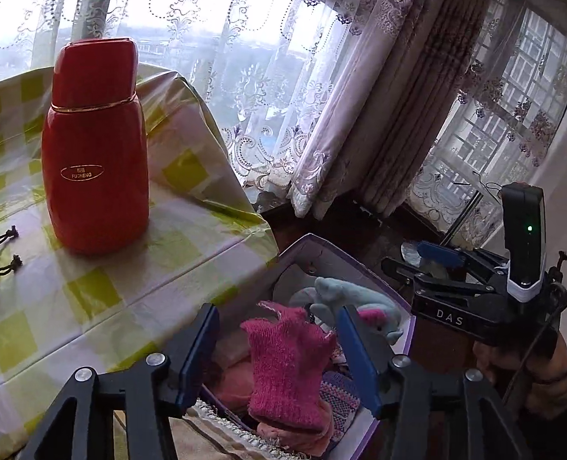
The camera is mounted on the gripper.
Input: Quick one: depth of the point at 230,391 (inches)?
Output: 10.8in
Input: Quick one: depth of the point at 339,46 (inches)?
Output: 36.8in
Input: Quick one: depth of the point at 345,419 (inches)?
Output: 10.7in
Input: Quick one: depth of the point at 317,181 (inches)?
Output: 50.0in
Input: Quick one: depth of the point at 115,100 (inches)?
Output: 7.1in
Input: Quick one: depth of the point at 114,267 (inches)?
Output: 9.8in
